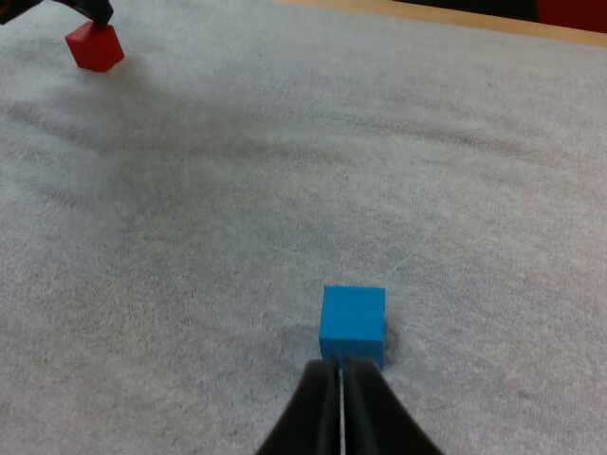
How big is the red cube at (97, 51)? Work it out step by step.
Physical size ≈ 5.3 cm
Opposite edges: (85, 24), (106, 71)
Size in the image = √((106 - 85)² + (71 - 24)²) = 51 px
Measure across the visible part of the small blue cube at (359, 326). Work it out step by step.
Physical size ≈ 4.0 cm
Opposite edges: (321, 323), (385, 328)
Size in the image = √((385 - 321)² + (328 - 323)²) = 64 px
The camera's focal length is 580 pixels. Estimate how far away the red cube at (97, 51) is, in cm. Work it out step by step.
Depth = focal length · physical size / size in the image = 580 · 5.3 / 51 = 60.3 cm
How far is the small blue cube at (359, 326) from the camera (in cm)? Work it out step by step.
Depth = focal length · physical size / size in the image = 580 · 4.0 / 64 = 36.2 cm
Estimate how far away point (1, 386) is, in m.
0.385
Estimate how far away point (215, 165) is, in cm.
51.5
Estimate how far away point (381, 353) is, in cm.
35.6
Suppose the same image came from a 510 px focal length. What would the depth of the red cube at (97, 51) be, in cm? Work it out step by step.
Depth = focal length · physical size / size in the image = 510 · 5.3 / 51 = 53.0 cm
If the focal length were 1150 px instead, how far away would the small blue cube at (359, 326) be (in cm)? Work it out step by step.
Depth = focal length · physical size / size in the image = 1150 · 4.0 / 64 = 71.9 cm
